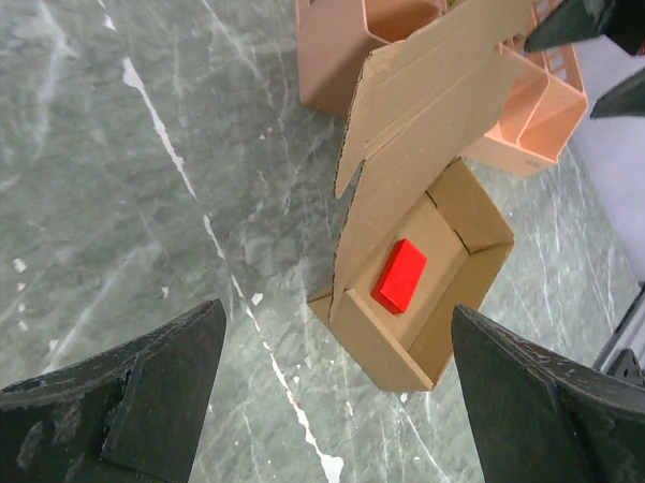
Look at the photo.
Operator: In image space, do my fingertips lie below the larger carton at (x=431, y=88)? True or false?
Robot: True.
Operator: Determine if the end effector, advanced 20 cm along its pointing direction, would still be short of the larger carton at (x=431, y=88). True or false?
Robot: False
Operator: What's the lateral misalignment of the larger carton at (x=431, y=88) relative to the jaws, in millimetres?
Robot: Approximately 45 mm right.
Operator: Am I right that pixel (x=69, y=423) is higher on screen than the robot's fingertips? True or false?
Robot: False.
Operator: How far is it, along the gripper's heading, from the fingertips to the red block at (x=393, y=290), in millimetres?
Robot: Roughly 112 mm ahead of the tips.
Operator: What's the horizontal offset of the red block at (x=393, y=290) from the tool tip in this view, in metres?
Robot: Approximately 0.038 m right.
